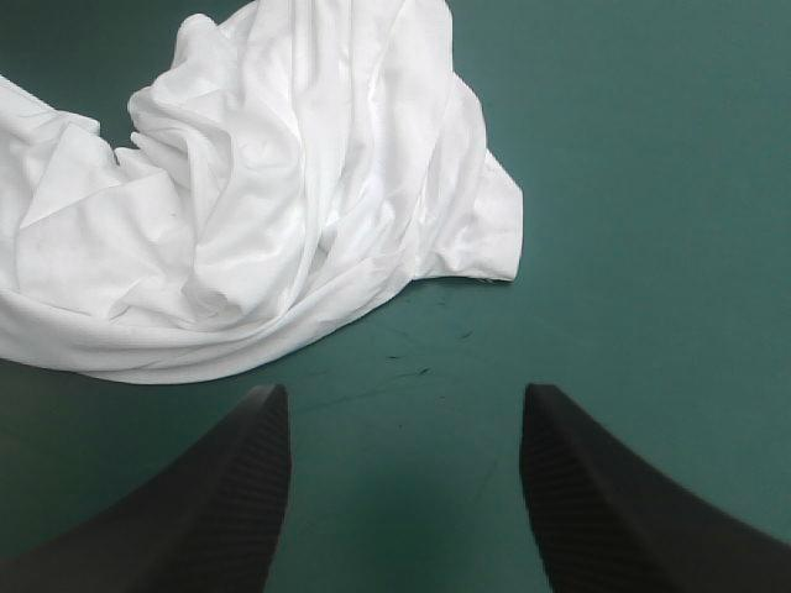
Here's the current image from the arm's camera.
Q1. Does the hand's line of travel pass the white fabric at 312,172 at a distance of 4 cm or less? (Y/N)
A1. N

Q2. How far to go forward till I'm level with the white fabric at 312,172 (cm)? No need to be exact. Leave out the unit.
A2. 26

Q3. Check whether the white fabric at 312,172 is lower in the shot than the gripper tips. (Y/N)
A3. N

